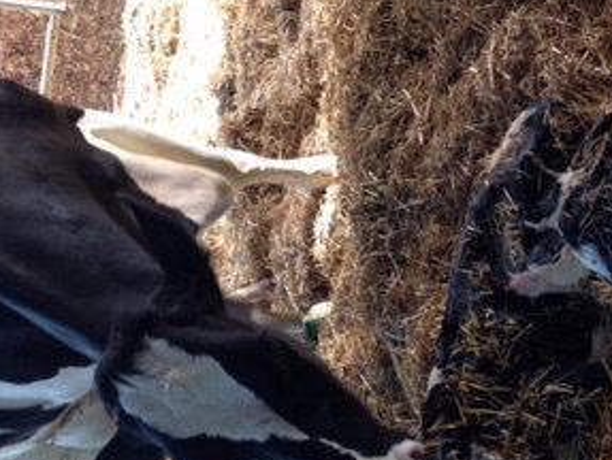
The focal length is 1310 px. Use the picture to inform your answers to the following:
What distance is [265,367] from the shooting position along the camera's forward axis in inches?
73.4

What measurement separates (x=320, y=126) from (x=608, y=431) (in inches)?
61.0

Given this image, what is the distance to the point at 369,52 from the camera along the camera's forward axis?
296 centimetres

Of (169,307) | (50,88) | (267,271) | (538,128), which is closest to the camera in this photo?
(169,307)

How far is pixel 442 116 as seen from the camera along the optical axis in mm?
2679

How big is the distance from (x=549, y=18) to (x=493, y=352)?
62 cm

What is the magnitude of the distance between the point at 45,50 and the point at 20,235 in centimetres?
391

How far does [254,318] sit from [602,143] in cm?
57

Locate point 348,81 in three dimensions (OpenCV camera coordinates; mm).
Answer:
(100, -345, 3044)

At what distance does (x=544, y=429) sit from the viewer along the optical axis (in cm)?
216

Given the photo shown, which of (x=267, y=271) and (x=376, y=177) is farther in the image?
(x=267, y=271)

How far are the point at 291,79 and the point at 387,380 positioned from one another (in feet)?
3.58

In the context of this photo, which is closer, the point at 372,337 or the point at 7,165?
the point at 7,165

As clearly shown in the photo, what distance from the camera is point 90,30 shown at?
246 inches

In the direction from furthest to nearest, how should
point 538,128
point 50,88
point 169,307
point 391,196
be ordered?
point 50,88 > point 391,196 > point 538,128 > point 169,307

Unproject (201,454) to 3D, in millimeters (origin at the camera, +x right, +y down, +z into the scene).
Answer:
(-150, 326, 1920)

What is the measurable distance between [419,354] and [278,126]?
1.21m

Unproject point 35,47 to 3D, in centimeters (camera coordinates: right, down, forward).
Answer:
(-128, -87, 635)

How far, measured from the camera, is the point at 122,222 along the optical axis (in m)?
2.03

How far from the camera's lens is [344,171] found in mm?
3088

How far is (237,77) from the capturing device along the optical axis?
409 centimetres

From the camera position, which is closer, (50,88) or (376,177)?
(376,177)

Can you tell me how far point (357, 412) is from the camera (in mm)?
2000
